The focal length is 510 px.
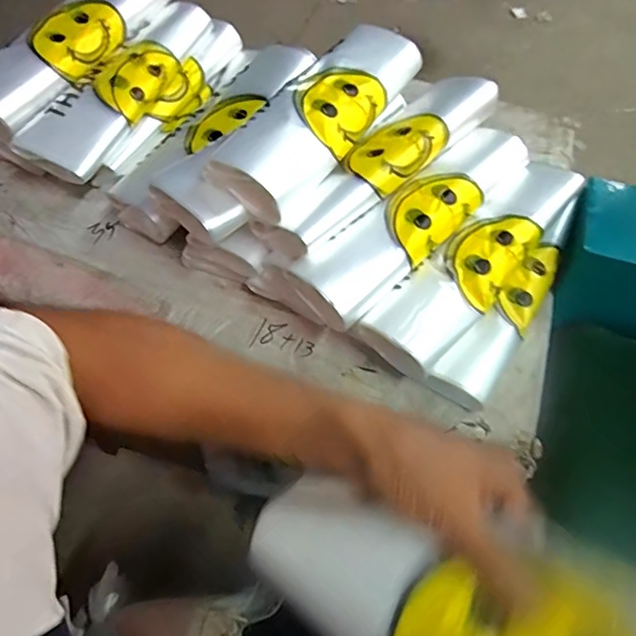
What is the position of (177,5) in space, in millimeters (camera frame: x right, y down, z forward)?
(-193, -431, 718)

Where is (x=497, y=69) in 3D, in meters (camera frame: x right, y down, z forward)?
(0.652, -0.899, 1.860)

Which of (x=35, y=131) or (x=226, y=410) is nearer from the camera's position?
(x=226, y=410)

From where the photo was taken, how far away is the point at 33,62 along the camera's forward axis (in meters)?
0.621

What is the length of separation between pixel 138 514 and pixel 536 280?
92.5 centimetres

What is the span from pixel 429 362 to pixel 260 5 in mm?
2094

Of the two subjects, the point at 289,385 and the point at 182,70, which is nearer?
the point at 289,385

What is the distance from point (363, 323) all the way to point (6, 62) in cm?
52.7

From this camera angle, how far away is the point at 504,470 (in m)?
0.269

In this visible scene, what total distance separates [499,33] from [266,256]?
6.699ft

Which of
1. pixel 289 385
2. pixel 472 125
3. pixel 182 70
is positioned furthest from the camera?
pixel 182 70

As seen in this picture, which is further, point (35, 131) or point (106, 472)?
point (106, 472)

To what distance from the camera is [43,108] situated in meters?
0.618

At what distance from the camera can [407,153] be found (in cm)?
51.6

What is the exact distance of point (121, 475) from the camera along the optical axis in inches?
43.63

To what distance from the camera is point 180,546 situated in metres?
1.069

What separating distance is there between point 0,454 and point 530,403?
0.452m

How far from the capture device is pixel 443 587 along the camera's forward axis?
244mm

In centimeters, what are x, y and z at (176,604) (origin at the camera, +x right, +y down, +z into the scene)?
(-16.3, 33.0, 57.2)

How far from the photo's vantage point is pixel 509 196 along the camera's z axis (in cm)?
55.8

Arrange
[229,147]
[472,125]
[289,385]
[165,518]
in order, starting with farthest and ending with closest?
[165,518] > [472,125] > [229,147] > [289,385]

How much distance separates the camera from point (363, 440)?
0.269 meters

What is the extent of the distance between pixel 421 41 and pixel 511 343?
6.355ft
